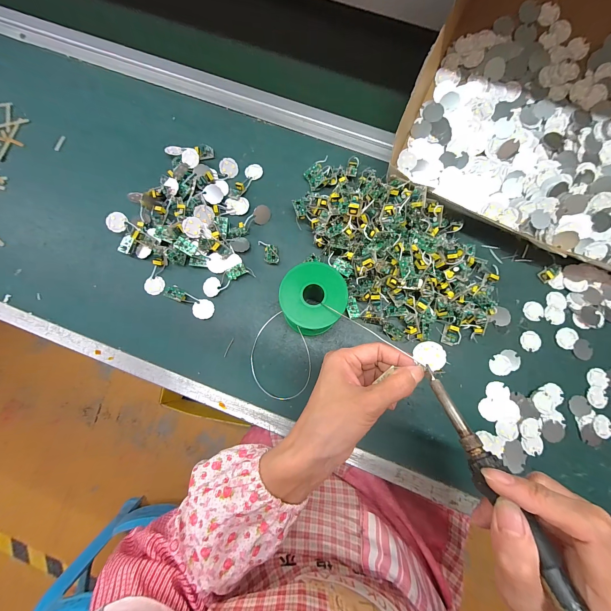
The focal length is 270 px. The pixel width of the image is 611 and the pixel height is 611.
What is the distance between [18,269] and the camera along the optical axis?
356 millimetres

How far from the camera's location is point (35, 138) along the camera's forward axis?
0.39 meters

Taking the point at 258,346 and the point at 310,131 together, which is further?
the point at 310,131

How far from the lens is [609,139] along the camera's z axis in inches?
12.78

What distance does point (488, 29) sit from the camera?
0.34m

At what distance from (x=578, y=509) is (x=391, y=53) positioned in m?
0.74

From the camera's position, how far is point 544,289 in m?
0.34

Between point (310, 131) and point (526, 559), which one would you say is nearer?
point (526, 559)

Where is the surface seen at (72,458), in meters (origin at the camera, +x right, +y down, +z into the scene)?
(-0.892, 0.585, 1.035)

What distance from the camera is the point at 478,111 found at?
34.1cm

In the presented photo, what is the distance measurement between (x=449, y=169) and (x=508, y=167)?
7.1 cm

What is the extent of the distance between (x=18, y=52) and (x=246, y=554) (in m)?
0.74

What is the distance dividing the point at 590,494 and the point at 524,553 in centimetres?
25.9

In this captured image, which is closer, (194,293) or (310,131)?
(194,293)

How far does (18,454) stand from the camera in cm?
108.9

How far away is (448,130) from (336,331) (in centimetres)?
29.8

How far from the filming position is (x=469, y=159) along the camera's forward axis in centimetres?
35.1

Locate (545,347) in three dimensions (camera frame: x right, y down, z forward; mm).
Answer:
(291, 51, 328)

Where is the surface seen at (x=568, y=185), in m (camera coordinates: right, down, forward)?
(0.320, -0.146, 0.329)

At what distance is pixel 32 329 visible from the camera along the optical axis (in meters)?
0.34

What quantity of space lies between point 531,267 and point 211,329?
1.362 feet
